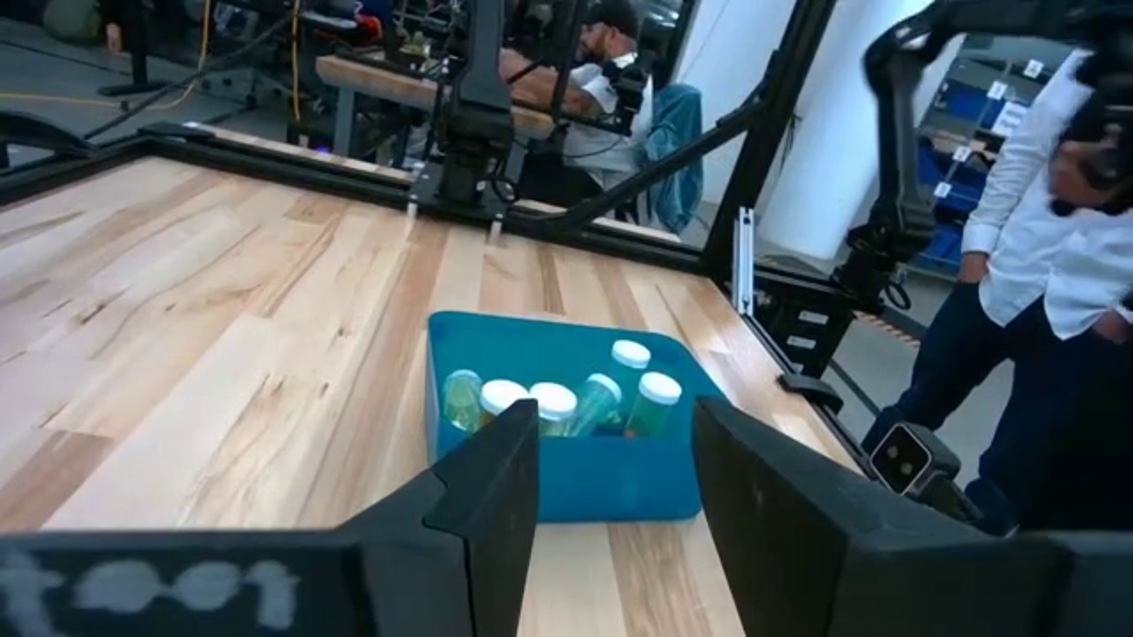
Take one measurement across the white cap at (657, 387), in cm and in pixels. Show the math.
Real span ~ 2.8 cm
Endpoints: (640, 379), (678, 398)
Span in the image = sqrt((678 - 640)**2 + (398 - 379)**2) = 42 px
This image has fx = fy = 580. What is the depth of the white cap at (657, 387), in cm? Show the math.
Distance from the camera = focal length * real span / span in the image = 580 * 2.8 / 42 = 38.7 cm
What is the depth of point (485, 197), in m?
0.776
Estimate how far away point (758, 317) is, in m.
0.880
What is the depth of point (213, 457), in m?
0.313
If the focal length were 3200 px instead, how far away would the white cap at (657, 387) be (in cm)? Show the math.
Distance from the camera = focal length * real span / span in the image = 3200 * 2.8 / 42 = 213.3 cm
